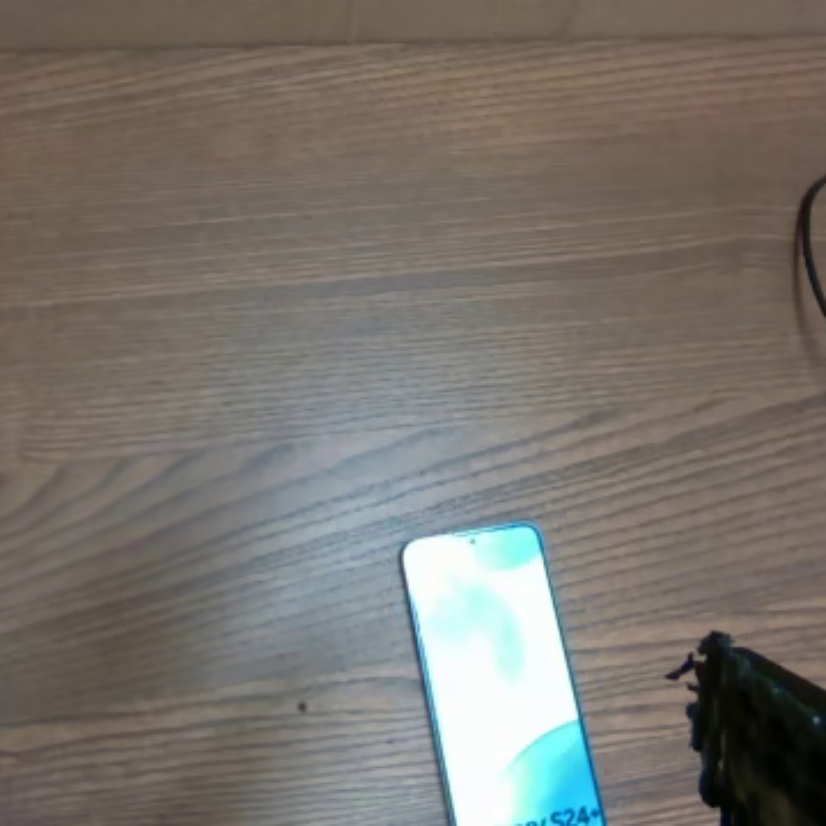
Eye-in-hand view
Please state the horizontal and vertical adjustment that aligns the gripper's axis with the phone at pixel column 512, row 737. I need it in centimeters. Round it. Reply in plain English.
To line the gripper up with the phone, it should move 8 cm to the right and 23 cm down.
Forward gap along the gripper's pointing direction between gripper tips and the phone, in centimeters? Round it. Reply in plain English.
The fingertips would draw even with the phone after a forward move of 19 cm.
